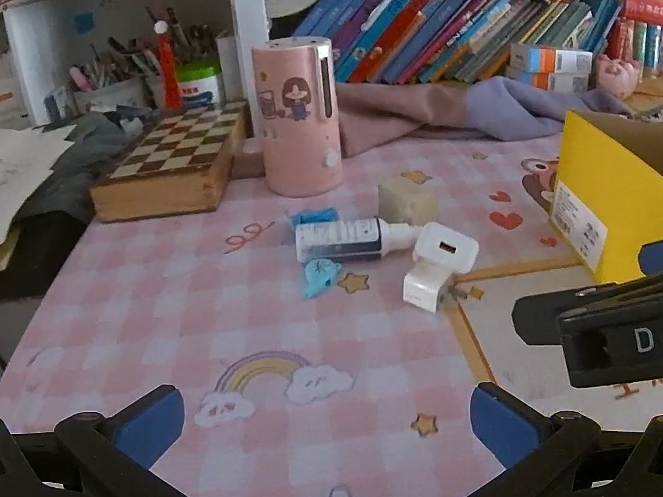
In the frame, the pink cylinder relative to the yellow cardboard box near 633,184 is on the left.
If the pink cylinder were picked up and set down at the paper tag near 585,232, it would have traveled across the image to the right.
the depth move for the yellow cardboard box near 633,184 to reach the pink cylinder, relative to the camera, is farther
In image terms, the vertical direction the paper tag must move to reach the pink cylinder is up.
